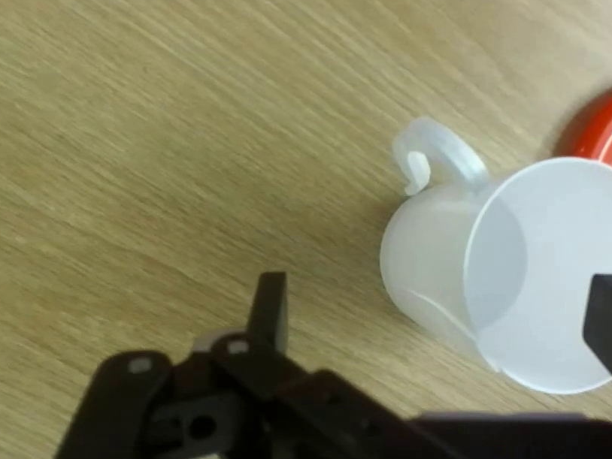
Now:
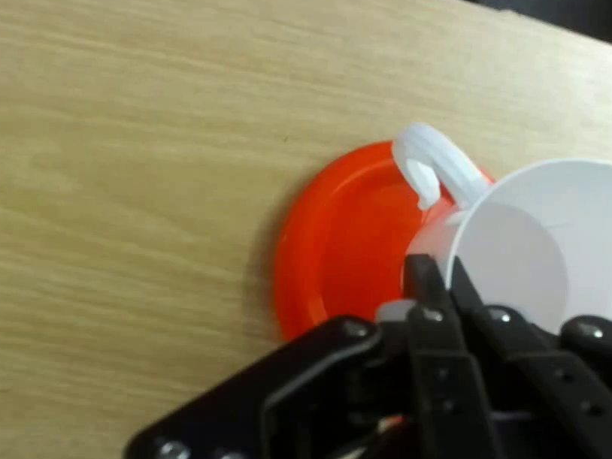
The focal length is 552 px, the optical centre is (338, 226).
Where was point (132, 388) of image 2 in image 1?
hidden
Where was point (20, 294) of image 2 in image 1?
[353, 75]
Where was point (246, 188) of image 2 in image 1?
[569, 64]
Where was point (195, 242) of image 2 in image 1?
[511, 95]
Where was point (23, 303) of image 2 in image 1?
[353, 85]
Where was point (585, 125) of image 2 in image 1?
out of view
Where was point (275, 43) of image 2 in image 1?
out of view
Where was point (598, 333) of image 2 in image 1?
on the gripper
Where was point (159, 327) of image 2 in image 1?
hidden
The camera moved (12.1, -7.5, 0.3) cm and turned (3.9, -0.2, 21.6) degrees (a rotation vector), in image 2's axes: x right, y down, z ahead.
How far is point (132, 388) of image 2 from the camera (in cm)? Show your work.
Match in image 1: hidden, so can't triangulate
Depth: about 23.9 cm
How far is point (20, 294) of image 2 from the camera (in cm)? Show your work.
Match in image 1: (353, 75)
Lens distortion: small
With the camera's turn undone = (353, 75) rotated by (-3.9, 0.2, -21.6) degrees = (306, 118)
Disparity in x = 306 - 20 = 286 px
Pixels from centre = 306 - 338 = -32 px
Depth = (focal length * move right - pixels from centre * move ahead) / disparity = (552 * 12.1 - (-32) * 0.3) / 286 = (6679.2 - (-9.6)) / 286 = 6688.8 / 286 = 23.4 cm
